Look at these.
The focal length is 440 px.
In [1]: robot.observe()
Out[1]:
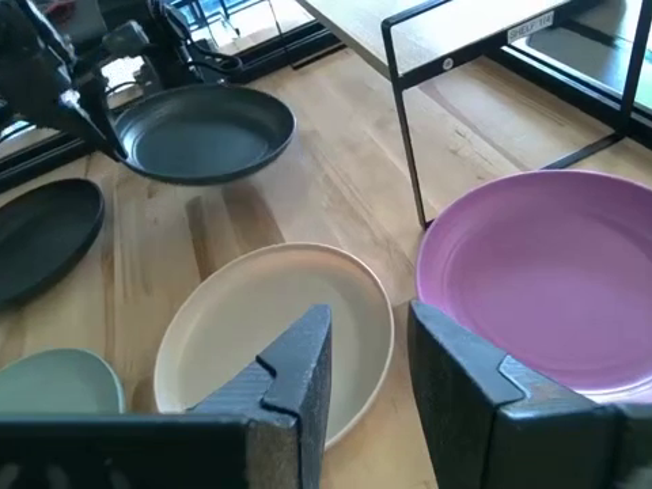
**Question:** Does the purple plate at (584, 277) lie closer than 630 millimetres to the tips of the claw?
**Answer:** yes

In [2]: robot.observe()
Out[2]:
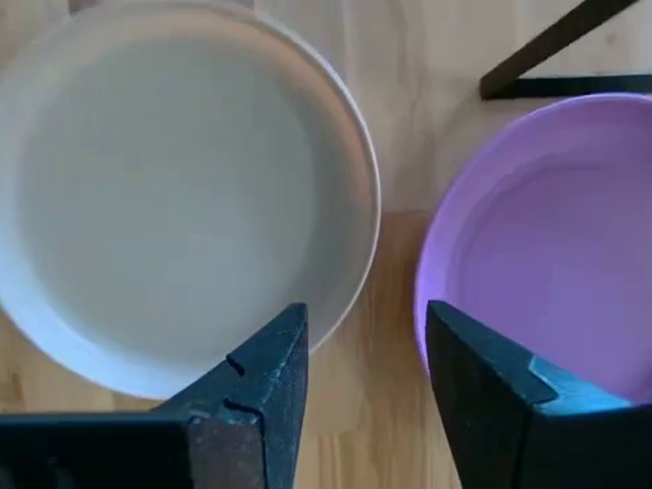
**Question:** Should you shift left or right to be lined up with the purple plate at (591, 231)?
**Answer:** right

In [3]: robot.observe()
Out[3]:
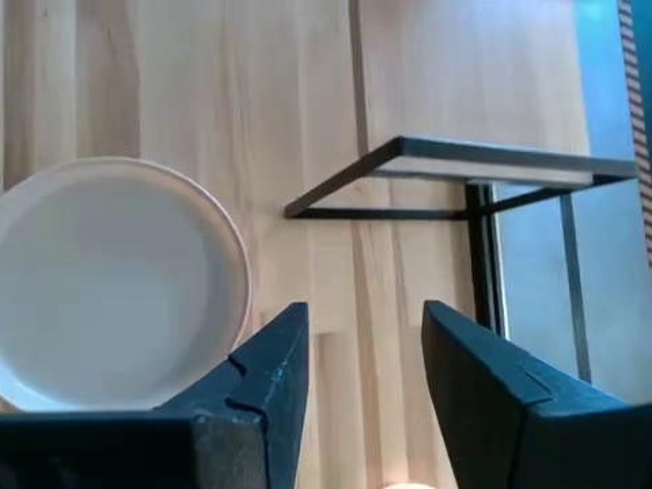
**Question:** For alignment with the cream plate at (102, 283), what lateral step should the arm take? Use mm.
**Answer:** left: 174 millimetres

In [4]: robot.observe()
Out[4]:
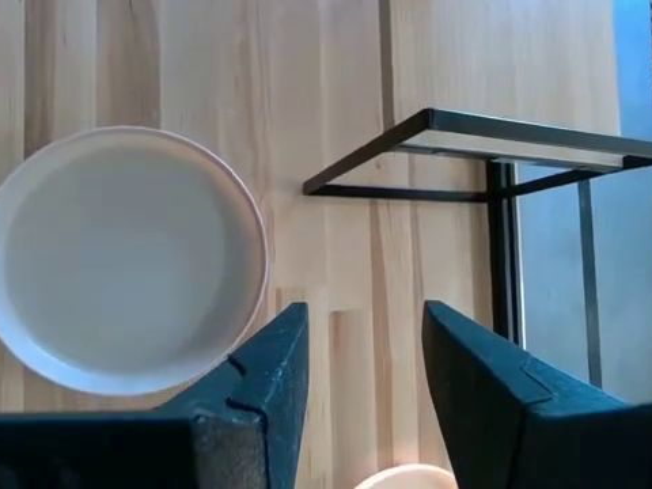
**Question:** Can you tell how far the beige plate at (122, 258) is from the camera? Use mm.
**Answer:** 319 millimetres

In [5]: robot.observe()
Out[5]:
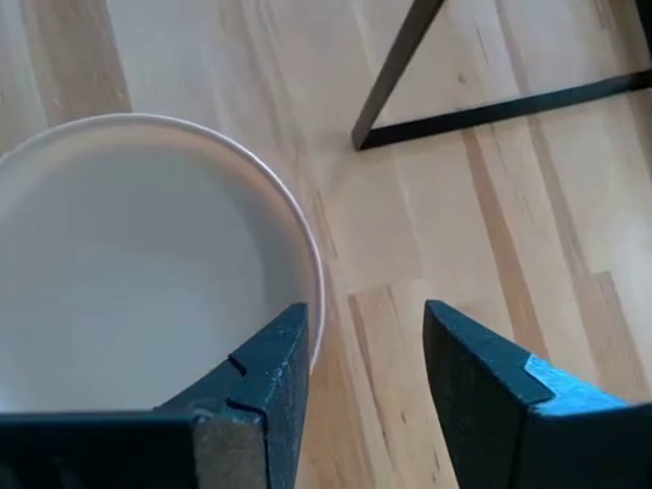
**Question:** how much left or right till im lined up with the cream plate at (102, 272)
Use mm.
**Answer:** left: 128 millimetres

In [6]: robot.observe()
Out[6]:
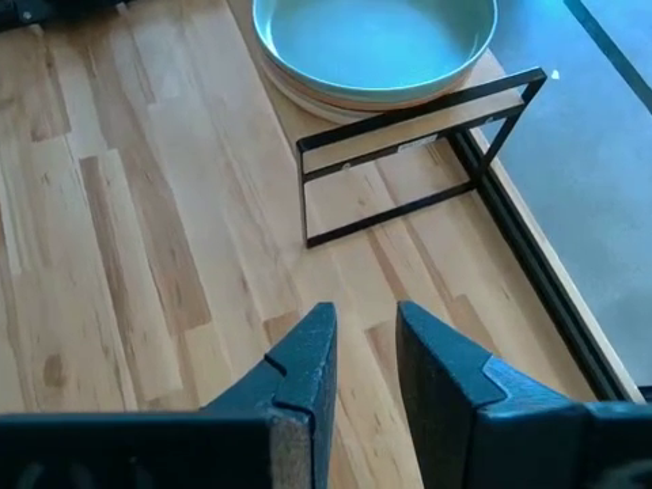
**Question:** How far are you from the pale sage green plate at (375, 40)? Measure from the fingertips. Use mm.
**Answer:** 298 millimetres

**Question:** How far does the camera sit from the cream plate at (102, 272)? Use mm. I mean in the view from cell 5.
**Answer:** 229 millimetres

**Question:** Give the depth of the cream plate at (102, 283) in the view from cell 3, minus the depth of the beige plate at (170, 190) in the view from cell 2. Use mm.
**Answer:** 97 millimetres

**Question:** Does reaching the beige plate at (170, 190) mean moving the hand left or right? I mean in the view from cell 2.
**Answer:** left

